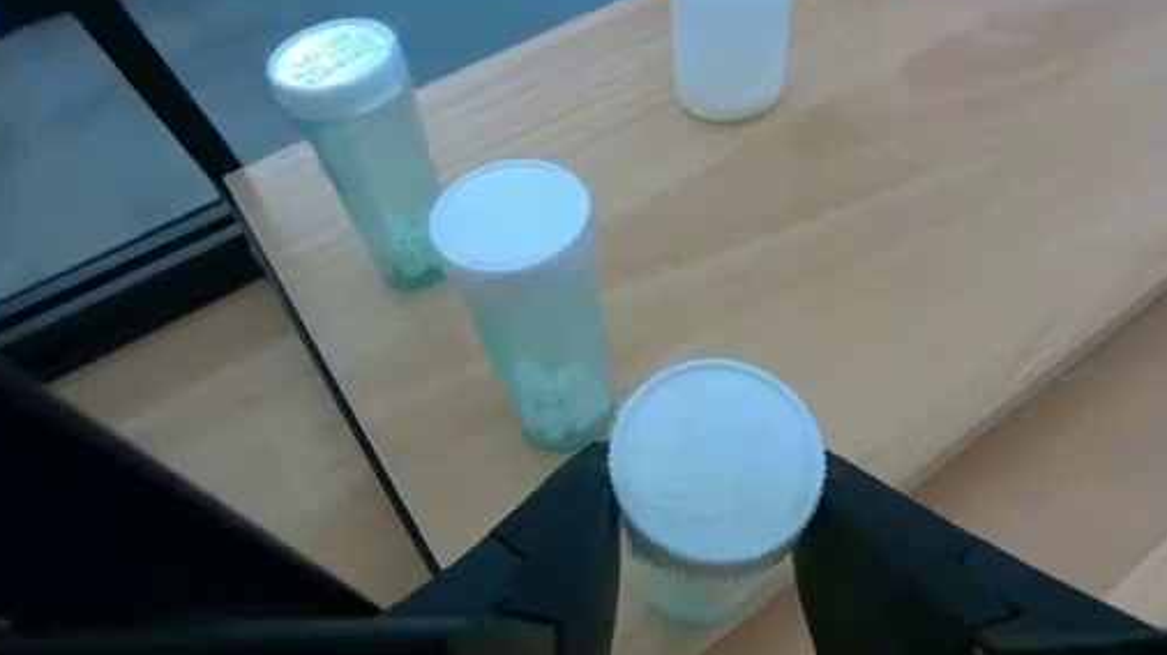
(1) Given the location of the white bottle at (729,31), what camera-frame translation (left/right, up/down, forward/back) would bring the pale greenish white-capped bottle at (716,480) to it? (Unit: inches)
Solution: Right by 0.6 in, up by 4.1 in and forward by 4.6 in
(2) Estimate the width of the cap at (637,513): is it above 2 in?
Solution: No
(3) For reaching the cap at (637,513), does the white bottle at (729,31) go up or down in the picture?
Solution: Down
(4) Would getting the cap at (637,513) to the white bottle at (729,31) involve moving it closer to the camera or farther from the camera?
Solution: Farther
